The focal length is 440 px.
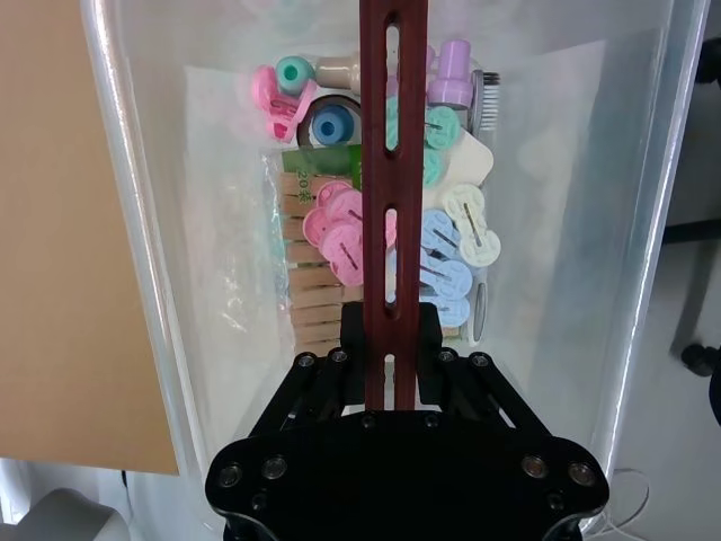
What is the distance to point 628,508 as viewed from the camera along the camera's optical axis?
3.612ft

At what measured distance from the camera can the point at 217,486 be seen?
0.106 m

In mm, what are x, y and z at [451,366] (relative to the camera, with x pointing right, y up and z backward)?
(31, -32, -150)

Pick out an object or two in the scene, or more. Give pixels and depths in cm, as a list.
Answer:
- slotted bar handle (391, 170): 14.6 cm

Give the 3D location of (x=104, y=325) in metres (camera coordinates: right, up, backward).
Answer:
(-0.254, -0.054, -0.439)

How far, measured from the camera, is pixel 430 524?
97 mm

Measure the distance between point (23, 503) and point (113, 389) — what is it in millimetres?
400

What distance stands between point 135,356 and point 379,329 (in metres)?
0.378

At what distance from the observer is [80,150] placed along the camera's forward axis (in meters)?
0.387

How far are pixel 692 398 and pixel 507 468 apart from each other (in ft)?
3.828

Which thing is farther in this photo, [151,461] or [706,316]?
[706,316]

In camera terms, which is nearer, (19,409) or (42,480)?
(19,409)

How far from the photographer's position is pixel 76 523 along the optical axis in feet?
1.648

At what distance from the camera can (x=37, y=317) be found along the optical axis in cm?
43.8

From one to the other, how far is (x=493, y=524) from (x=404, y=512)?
0.77 inches

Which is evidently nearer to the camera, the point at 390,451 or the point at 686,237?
the point at 390,451

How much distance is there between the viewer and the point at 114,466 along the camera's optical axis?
48.8 centimetres

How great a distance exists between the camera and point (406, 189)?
0.486ft
